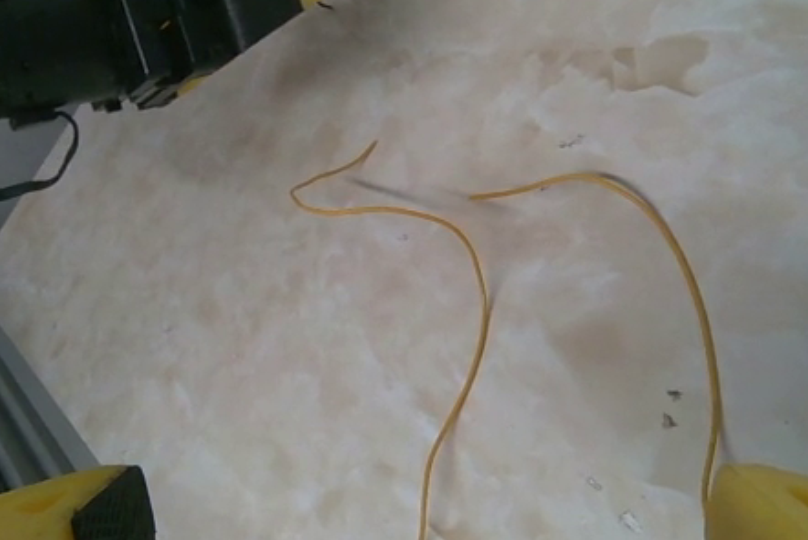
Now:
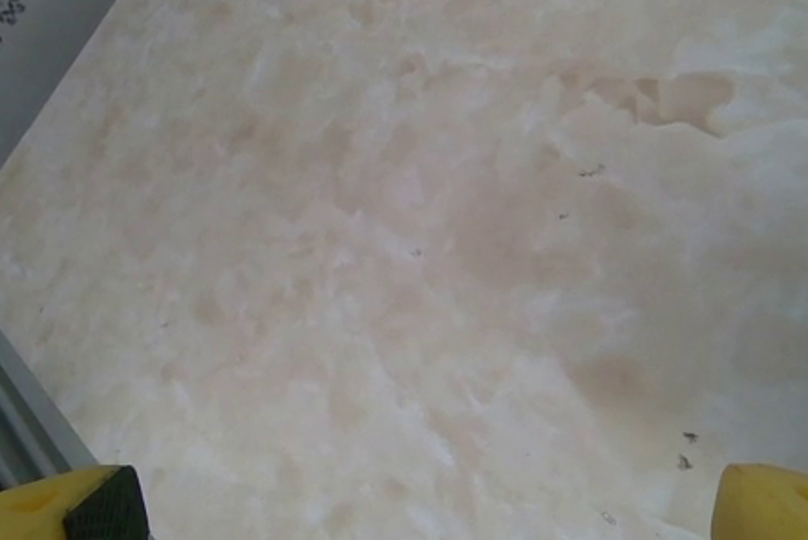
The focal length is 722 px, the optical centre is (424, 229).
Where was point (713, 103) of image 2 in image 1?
[688, 64]
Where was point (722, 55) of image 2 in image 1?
[696, 17]
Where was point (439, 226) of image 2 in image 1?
[425, 209]
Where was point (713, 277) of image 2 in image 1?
[693, 233]
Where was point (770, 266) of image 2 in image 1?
[749, 216]
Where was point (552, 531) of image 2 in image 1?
[538, 501]
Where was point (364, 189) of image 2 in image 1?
[354, 181]
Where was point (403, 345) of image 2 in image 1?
[391, 328]
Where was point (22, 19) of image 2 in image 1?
hidden
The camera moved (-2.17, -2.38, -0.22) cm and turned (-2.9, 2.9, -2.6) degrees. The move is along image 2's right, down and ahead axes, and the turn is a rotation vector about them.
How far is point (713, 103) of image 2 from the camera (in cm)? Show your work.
Match in image 1: (688, 64)
Lens distortion: small
With the camera's turn undone = (688, 64) rotated by (2.9, -2.9, 2.6) degrees = (658, 40)
Shift in y = 40 - 103 = -63 px
Pixels from centre = 40 - 229 = -189 px
Depth = (focal length × move down - pixels from centre × move ahead) / shift = (722 × (-2.38) - (-189) × (-0.22)) / (-63) = (-1718.36 - 41.58) / (-63) = -1759.94 / (-63) = 27.9 cm
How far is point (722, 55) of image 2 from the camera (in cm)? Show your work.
Match in image 1: (696, 17)
Lens distortion: small
With the camera's turn undone = (696, 17) rotated by (2.9, -2.9, 2.6) degrees = (669, -7)
Shift in y = -7 - 55 = -62 px
Pixels from centre = -7 - 229 = -236 px
Depth = (focal length × move down - pixels from centre × move ahead) / shift = (722 × (-2.38) - (-236) × (-0.22)) / (-62) = (-1718.36 - 51.92) / (-62) = -1770.28 / (-62) = 28.6 cm
